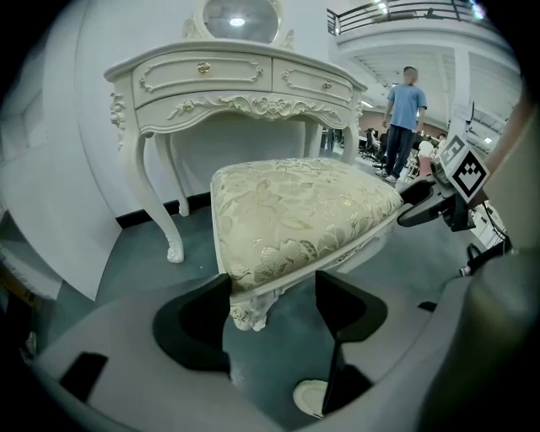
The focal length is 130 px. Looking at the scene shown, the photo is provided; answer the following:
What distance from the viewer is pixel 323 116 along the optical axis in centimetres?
36.2

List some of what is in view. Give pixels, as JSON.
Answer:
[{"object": "stool", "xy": [295, 211]}]

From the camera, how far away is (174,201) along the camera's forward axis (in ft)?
2.15

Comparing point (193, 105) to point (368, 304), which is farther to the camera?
point (193, 105)

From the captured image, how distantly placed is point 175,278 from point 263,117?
2.085 feet

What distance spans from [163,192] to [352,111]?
99.4 cm

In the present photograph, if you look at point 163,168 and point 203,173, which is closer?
point 163,168

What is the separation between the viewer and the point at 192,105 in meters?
0.19

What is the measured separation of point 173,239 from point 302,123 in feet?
3.01

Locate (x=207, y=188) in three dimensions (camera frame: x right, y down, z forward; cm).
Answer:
(-38.6, -15.2, 72.6)

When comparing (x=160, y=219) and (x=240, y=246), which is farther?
(x=160, y=219)

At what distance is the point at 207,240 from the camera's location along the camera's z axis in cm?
56.2

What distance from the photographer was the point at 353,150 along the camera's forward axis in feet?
1.65

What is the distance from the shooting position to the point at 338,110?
13.92 inches

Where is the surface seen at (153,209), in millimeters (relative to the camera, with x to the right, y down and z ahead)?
(-355, -11, 302)

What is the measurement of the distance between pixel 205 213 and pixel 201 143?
1.284 feet

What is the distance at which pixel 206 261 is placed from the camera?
18.72 inches

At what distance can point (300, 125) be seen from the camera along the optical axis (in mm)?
700
